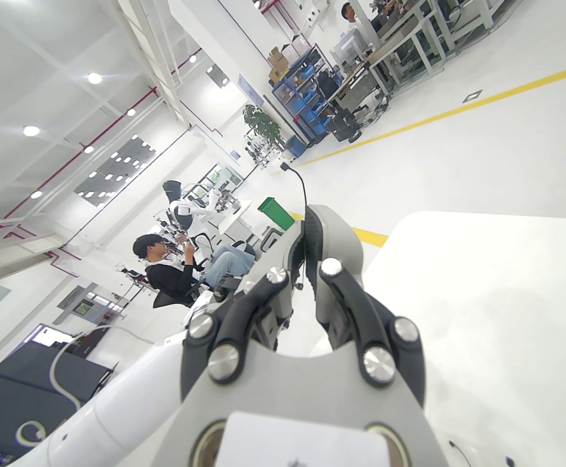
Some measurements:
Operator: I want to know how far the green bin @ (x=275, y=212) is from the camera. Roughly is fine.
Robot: Its depth is about 2.6 m.
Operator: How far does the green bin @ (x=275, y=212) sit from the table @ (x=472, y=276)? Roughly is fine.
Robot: About 2.4 m apart.
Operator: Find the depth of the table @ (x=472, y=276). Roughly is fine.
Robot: 0.3 m.
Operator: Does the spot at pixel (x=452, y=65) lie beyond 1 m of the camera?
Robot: yes
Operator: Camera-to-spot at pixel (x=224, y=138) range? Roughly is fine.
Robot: Looks like 6.0 m.
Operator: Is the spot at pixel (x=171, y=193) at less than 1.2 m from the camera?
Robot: no
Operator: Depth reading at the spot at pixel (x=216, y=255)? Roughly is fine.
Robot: Close to 2.3 m.
